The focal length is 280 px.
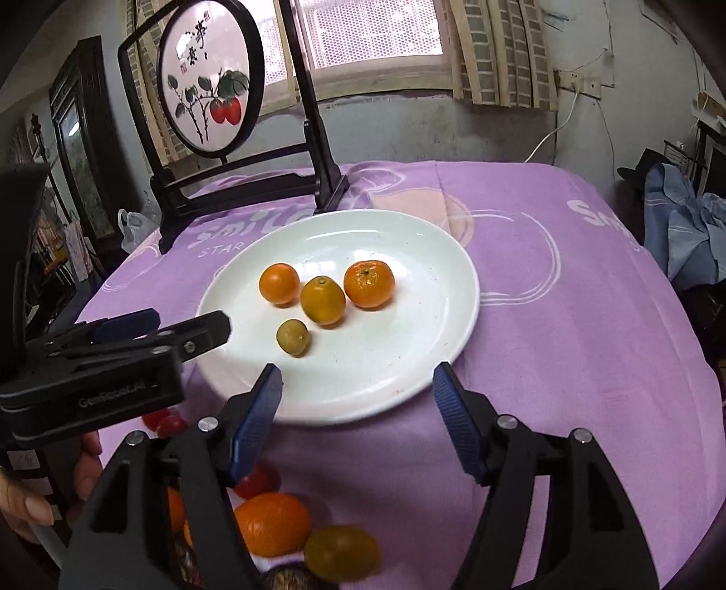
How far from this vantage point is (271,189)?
409mm

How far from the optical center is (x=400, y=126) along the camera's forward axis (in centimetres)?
83.3

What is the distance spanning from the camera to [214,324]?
132 mm

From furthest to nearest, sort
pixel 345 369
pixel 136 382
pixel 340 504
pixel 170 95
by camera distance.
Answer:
pixel 170 95 → pixel 345 369 → pixel 340 504 → pixel 136 382

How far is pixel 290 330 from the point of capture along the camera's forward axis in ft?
0.678

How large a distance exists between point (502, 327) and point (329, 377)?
0.453 ft

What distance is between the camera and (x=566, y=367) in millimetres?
158

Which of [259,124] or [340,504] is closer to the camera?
[340,504]

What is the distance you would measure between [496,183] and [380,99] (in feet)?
2.184

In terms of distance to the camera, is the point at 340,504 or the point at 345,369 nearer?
the point at 340,504

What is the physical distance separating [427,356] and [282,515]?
13.7cm

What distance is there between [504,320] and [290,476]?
19.5cm

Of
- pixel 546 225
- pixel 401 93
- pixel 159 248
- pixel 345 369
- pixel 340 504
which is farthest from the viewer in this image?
pixel 401 93

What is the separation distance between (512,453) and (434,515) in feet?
0.337

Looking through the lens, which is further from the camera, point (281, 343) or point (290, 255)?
point (290, 255)

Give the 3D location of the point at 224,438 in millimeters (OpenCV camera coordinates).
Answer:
(-41, 43, 70)

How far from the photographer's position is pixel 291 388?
7.65 inches

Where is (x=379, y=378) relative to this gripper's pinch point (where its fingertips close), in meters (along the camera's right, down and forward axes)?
(0.013, 0.021, 0.061)

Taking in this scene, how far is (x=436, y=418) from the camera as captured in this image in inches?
6.57

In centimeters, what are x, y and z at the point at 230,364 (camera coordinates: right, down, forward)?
(-10.9, 5.7, 21.3)

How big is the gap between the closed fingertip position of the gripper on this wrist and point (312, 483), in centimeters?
9.0

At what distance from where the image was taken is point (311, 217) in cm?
32.7

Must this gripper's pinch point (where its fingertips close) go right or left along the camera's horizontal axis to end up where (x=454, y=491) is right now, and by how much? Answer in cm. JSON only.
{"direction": "right", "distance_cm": 5.5}

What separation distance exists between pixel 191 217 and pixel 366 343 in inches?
18.23

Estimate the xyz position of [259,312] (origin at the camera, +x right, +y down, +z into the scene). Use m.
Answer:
(-0.099, 0.016, 0.264)

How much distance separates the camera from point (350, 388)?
188mm

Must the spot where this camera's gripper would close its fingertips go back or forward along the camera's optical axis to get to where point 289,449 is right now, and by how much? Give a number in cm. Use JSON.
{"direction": "forward", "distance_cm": 3.7}
